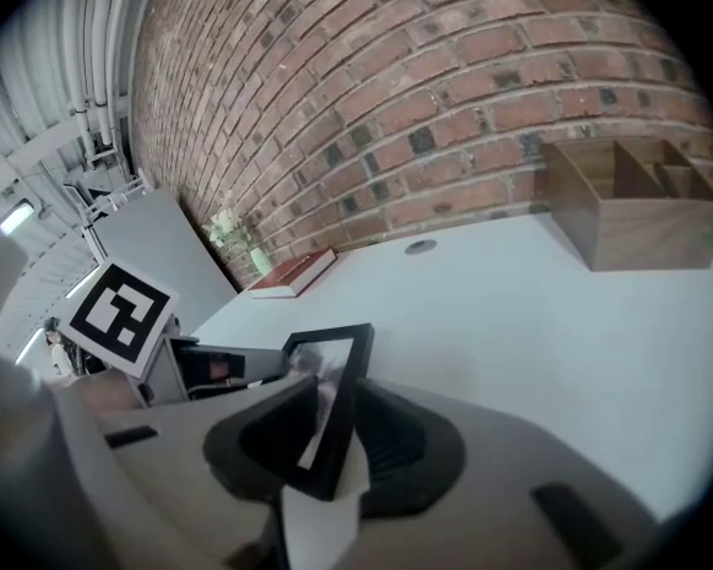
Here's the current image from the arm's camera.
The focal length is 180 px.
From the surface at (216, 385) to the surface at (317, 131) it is 18.4 inches.
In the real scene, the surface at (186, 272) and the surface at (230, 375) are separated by 41.1 inches, point to point.
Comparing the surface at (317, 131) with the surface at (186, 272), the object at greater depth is the surface at (186, 272).
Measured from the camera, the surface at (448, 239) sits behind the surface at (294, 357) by 4.1 inches.
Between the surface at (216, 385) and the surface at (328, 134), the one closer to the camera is the surface at (216, 385).
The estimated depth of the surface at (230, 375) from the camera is 4.7 inches.
